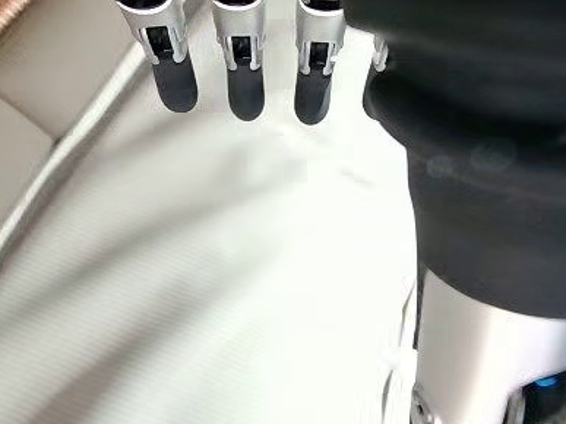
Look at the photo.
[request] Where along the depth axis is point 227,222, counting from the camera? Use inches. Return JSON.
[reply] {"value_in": 13.6}
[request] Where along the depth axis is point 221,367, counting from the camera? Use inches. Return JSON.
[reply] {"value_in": 12.5}
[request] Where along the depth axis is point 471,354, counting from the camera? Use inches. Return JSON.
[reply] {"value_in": 3.0}
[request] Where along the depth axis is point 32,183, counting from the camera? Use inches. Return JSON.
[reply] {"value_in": 13.9}
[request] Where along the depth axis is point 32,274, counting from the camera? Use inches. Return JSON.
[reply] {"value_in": 12.3}
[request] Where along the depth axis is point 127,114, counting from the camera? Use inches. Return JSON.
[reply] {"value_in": 15.0}
